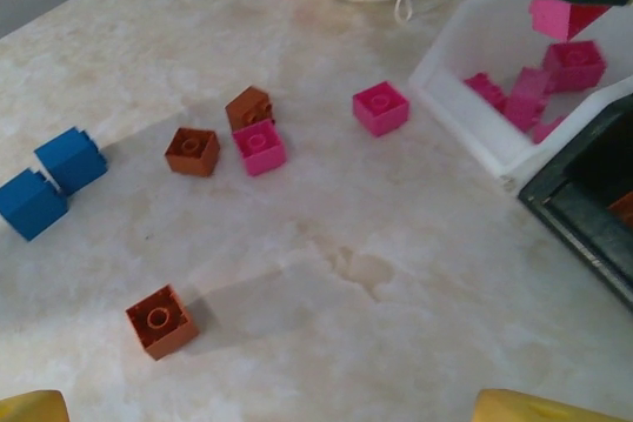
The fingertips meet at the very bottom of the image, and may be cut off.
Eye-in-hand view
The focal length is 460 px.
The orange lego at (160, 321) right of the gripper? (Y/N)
N
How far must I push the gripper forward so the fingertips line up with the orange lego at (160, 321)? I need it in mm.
Projected onto the approach axis, the distance from the fingertips to the orange lego at (160, 321) comes to 166 mm.
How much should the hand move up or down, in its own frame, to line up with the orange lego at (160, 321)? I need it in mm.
The up/down move of the end effector in its own frame that lines it up with the orange lego at (160, 321) is 97 mm down.
